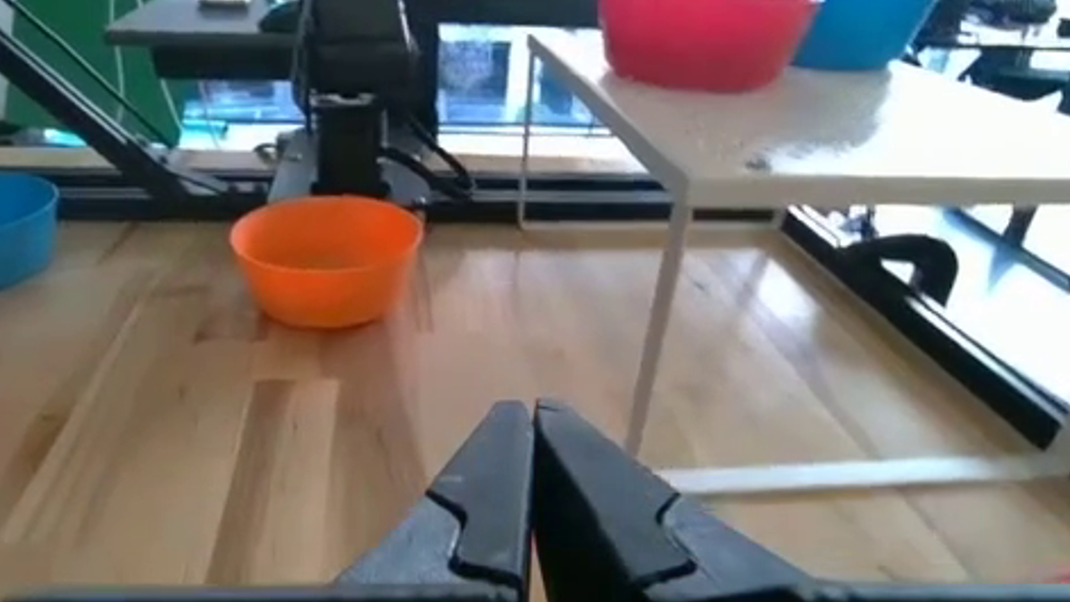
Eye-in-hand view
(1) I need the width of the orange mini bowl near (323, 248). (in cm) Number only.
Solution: 10.1
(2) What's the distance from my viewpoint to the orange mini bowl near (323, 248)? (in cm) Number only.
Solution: 51.1
